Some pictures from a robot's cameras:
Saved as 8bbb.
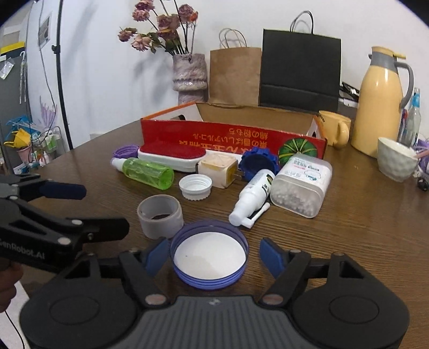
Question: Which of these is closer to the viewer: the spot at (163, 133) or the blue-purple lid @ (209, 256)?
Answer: blue-purple lid @ (209, 256)

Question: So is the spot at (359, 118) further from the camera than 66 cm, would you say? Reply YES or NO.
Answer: NO

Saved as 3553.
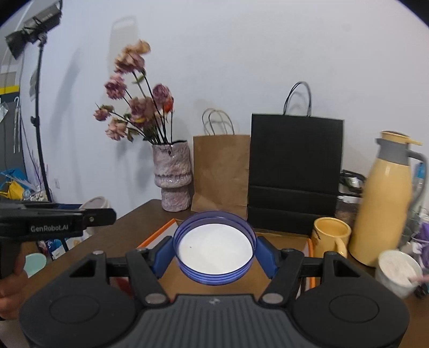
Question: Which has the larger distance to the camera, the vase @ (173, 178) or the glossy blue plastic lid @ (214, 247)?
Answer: vase

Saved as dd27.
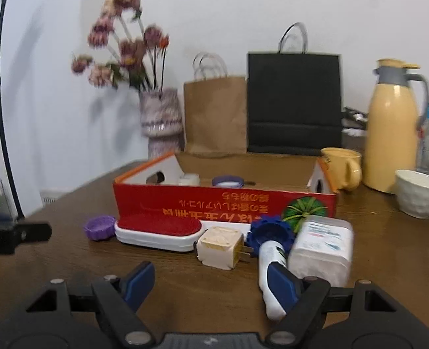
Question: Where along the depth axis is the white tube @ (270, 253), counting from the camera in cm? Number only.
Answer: 24

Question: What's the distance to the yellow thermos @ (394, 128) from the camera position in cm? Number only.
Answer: 42

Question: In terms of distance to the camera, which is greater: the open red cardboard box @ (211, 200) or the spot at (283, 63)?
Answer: spot at (283, 63)

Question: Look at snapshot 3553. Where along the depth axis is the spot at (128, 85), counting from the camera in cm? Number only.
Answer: 71

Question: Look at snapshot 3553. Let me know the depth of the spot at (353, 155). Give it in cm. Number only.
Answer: 50

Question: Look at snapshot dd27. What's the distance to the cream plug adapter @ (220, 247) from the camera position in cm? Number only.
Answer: 25

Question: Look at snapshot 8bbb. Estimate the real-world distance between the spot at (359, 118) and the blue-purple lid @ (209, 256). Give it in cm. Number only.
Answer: 53

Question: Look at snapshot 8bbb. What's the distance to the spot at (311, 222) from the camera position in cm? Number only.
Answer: 21

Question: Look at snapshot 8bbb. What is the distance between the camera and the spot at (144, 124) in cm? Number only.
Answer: 35

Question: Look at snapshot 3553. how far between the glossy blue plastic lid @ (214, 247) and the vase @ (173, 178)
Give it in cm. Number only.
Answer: 53

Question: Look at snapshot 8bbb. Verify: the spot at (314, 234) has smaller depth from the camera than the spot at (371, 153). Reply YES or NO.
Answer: YES

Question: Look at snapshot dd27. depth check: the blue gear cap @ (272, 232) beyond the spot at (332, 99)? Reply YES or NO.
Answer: NO

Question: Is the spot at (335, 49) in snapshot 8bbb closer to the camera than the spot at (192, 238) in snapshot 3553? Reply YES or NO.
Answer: NO

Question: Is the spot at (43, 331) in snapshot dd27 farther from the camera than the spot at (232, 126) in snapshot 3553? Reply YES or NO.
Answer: NO

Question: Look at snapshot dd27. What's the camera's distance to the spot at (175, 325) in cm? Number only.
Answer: 18

